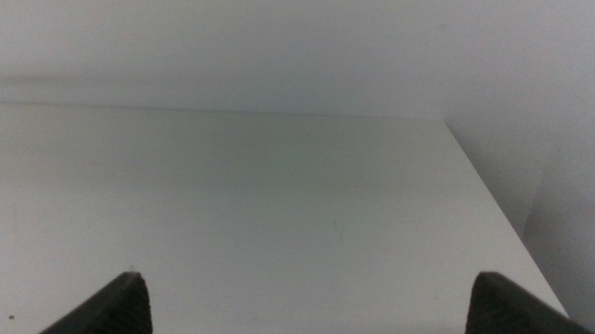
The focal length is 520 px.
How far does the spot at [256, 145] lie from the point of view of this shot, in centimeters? 57.0 centimeters
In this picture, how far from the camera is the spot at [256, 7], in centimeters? 58.1 centimeters
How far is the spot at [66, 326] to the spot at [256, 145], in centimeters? 48.5 centimeters
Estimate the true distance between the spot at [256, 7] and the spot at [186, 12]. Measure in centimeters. 7.8 centimeters
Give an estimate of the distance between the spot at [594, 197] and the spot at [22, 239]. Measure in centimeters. 59.0 centimeters
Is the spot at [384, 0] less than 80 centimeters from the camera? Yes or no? yes
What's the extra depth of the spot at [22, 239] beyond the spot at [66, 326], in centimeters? 30.3 centimeters
